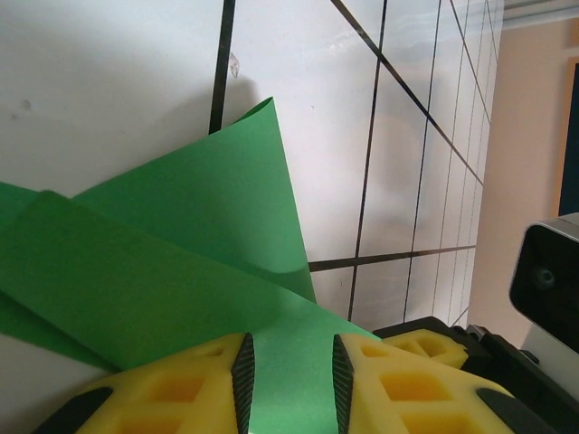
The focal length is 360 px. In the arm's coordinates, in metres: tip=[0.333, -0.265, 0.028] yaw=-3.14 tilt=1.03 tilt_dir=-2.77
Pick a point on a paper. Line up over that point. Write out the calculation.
Paper: at (181, 262)
Spot straight below the gripper: (263, 339)
Error right in the image ≈ -0.022 m
Error up in the image ≈ 0.027 m
Image right, in the arm's axes = (cos(yaw), sin(yaw)) = (cos(-3.14), sin(-3.14)) = (-1.000, -0.002)
Image up, in the arm's axes = (-sin(yaw), cos(yaw)) = (0.002, -1.000)
Move = error right · image right + error up · image up = -0.022 · (-1.000, -0.002) + 0.027 · (0.002, -1.000) = (0.022, -0.027) m
Target = tip + move = (0.333, -0.265) + (0.022, -0.027) = (0.355, -0.292) m
Distance to move = √(0.022² + (-0.027)²) = 0.035 m
Lined up before moving (within 0.02 m)? 0.035 ≥ 0.02, so no
